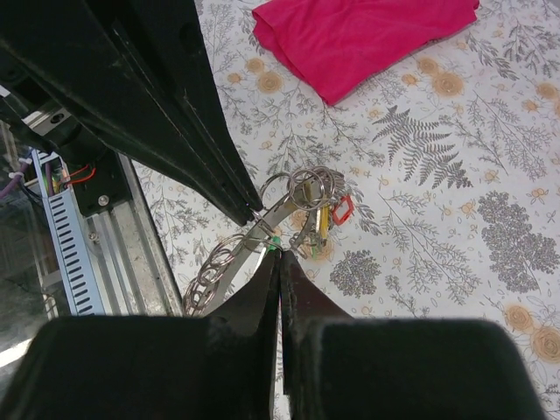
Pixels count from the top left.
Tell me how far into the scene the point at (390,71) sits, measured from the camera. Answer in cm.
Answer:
52 cm
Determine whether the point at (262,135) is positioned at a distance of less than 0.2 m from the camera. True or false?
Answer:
False
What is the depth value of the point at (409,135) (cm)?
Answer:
48 cm
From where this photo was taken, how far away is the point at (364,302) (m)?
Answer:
0.41 m
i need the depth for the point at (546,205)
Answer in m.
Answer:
0.44 m
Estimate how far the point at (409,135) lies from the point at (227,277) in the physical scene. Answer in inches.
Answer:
16 in
